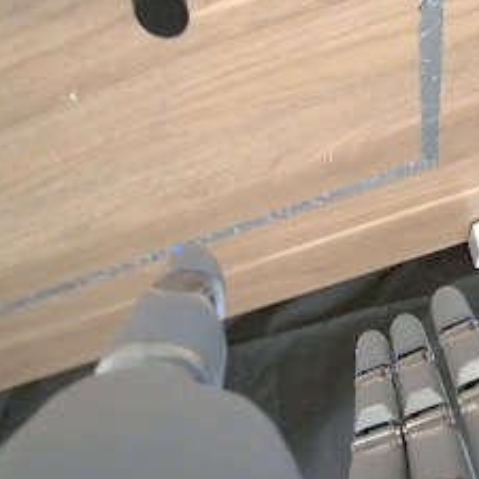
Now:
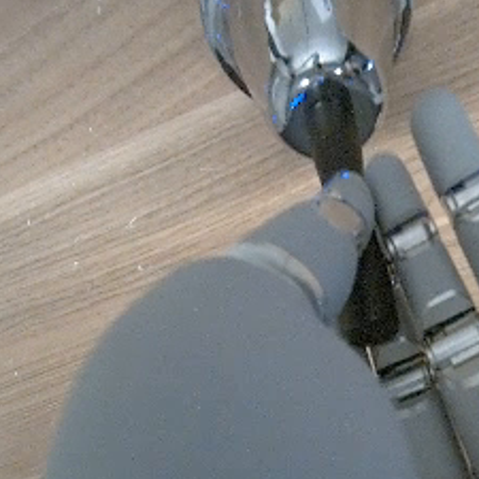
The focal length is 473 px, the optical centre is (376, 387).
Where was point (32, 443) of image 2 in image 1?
out of view
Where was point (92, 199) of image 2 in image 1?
out of view
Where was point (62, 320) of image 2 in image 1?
out of view
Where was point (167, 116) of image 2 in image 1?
out of view
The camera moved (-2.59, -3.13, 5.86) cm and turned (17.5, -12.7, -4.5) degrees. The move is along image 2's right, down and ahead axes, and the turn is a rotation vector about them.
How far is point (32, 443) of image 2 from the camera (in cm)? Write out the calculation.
Same point in image 1: out of view, so can't triangulate
Estimated depth ≈ 47.2 cm
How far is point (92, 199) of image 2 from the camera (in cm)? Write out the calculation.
Same point in image 1: out of view, so can't triangulate
Estimated depth ≈ 23.9 cm
